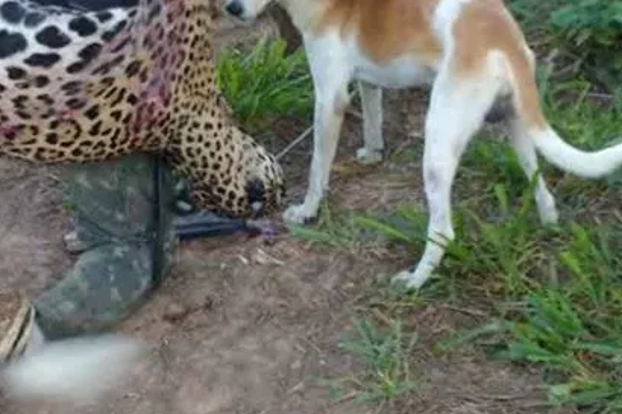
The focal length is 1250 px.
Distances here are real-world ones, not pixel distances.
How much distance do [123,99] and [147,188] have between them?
1.40ft

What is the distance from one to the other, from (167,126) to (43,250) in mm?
919

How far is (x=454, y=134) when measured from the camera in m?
3.72

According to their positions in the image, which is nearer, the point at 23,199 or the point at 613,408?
the point at 613,408

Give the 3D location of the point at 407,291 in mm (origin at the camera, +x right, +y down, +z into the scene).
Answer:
(289, 254, 3793)

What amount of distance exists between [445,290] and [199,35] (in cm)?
106

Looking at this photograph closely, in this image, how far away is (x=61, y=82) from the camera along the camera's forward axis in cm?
328

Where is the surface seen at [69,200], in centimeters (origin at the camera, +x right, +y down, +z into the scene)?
(-87, -2, 445)

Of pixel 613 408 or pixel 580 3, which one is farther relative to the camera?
pixel 580 3

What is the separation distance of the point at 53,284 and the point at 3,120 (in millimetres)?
884

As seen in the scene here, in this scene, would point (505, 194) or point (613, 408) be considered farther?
point (505, 194)

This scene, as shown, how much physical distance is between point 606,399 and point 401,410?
55cm

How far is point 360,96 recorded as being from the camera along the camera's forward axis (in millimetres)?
4730

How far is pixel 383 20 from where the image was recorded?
396 centimetres

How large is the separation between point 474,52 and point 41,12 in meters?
1.27

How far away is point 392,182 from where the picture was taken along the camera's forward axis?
4.39 metres

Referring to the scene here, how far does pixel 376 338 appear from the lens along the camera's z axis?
3704 mm

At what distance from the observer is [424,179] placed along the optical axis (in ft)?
13.4

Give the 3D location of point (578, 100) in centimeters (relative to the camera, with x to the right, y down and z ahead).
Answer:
(95, -38, 444)

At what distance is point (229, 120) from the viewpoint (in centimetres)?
397

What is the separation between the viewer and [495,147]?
423cm
